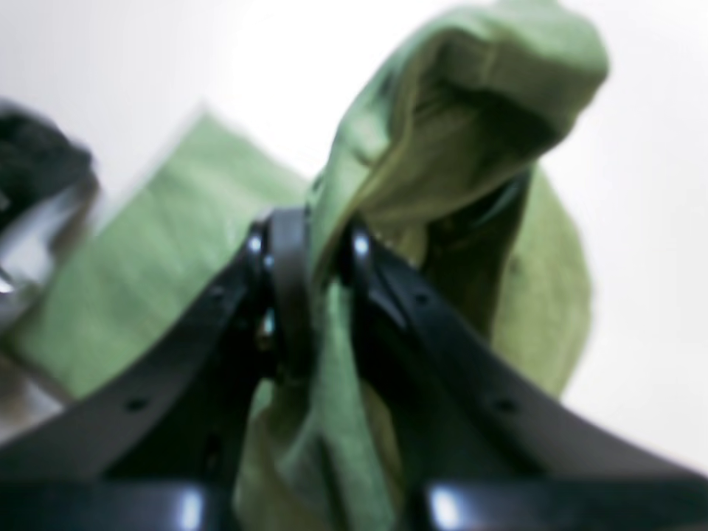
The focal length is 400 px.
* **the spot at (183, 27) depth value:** 278 mm
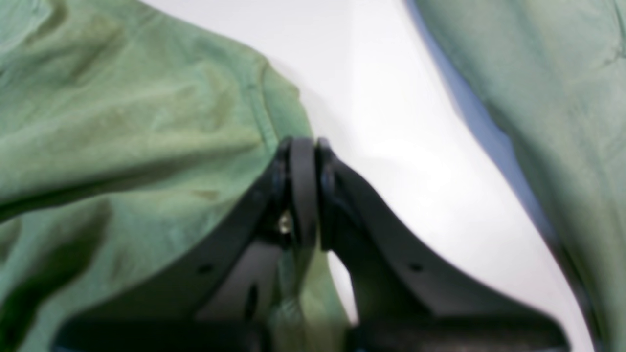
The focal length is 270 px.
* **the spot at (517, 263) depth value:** 147 mm
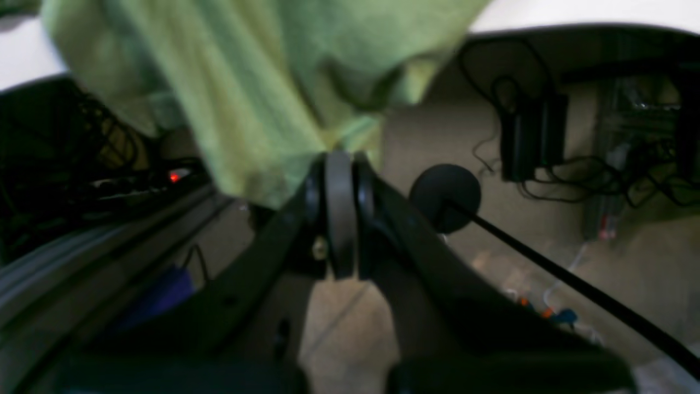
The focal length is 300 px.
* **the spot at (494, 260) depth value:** 1047 mm
